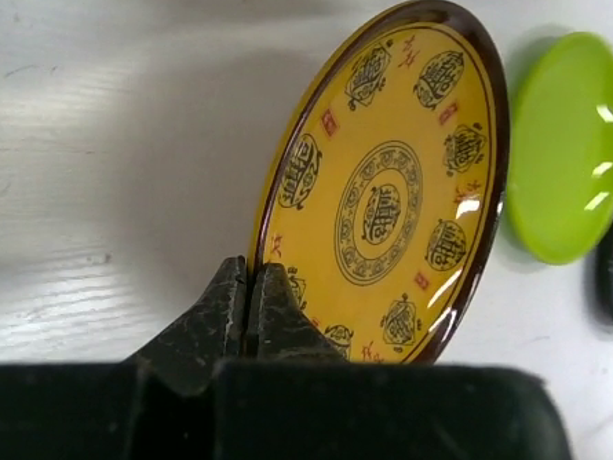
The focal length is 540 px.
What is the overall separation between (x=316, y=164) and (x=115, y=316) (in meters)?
0.10

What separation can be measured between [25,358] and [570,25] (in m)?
0.38

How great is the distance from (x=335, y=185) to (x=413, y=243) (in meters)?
0.06

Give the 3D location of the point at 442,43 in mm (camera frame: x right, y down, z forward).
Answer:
(48, -66, 191)

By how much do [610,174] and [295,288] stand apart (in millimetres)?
326

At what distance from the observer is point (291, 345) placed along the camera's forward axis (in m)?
0.09

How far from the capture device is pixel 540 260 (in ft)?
1.18

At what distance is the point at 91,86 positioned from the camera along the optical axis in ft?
0.60

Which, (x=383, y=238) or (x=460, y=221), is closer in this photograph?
(x=383, y=238)

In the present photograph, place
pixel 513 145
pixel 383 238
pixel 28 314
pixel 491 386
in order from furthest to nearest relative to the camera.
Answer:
1. pixel 513 145
2. pixel 383 238
3. pixel 28 314
4. pixel 491 386

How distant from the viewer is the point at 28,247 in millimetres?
179

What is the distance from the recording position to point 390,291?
21.9cm

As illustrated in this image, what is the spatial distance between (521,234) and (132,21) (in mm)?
260

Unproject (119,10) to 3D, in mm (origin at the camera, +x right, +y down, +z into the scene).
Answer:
(-66, -77, 184)

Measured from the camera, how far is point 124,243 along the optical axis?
20.0 centimetres

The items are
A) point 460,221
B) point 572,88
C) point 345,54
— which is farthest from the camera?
point 572,88

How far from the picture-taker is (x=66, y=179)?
183mm

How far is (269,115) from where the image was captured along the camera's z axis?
0.23 m

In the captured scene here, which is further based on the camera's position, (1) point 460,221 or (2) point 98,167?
(1) point 460,221

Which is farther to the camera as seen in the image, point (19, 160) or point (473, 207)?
point (473, 207)

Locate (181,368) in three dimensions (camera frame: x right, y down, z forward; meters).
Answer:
(-0.018, 0.020, 0.076)

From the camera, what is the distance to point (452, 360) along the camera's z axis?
343mm

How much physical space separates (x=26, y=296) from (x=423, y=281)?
153 mm
